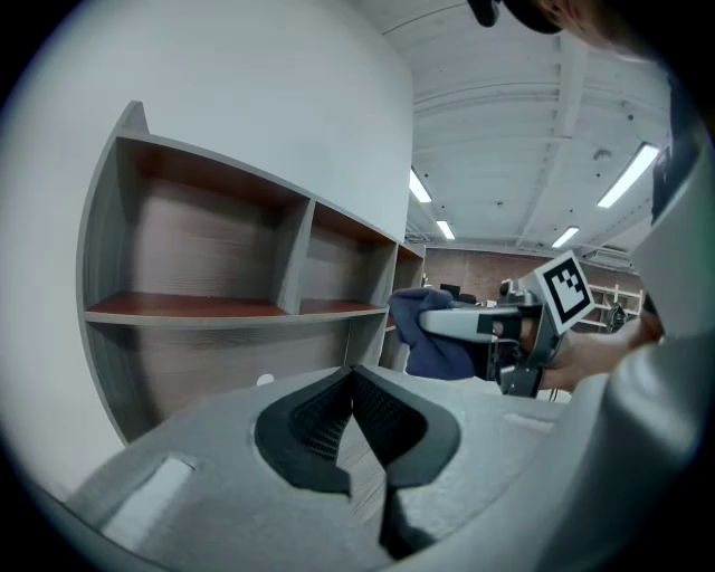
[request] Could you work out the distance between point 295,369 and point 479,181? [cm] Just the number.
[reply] 335.8
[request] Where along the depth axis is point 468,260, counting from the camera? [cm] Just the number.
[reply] 475.2
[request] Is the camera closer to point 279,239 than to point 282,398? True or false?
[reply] false
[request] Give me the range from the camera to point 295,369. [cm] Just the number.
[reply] 44.9
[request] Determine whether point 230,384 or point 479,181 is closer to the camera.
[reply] point 230,384
